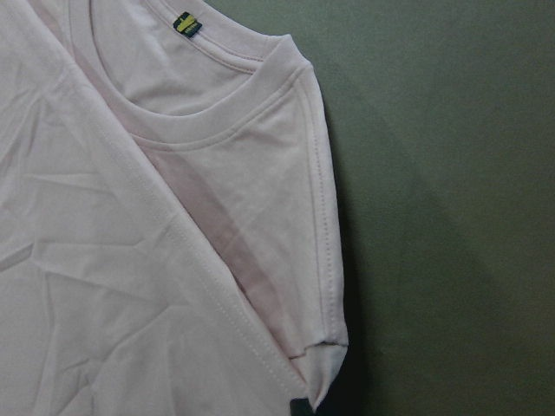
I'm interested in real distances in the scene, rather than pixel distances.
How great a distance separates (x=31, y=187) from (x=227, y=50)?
0.508 ft

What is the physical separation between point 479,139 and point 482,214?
0.034 m

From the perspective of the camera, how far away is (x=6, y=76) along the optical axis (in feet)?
0.907

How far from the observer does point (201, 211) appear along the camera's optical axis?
221mm

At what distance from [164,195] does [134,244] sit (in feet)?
0.110

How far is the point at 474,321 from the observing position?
0.581 feet

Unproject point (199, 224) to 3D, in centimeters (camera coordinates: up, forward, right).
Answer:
(-1.0, 22.1, -4.3)

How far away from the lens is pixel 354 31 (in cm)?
20.6

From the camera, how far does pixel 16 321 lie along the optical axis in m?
0.251

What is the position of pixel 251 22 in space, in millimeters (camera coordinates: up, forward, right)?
(103, 224, -15)

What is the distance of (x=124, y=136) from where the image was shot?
0.242m

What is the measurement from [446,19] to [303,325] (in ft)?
0.528

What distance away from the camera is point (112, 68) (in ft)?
0.820

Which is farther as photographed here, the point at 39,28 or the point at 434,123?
the point at 39,28

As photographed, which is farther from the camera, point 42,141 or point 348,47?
point 42,141

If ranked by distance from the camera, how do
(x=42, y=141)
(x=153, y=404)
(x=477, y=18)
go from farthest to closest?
(x=42, y=141), (x=153, y=404), (x=477, y=18)

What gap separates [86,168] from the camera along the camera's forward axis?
247 mm

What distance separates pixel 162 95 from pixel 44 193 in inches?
3.97

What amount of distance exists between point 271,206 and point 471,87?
4.37 inches

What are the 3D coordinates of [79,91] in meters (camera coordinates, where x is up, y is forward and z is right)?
(0.074, 0.255, -0.127)

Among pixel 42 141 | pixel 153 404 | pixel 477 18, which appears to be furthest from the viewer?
pixel 42 141

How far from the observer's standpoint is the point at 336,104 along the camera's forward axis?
0.674 feet

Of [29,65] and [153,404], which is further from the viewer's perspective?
[29,65]
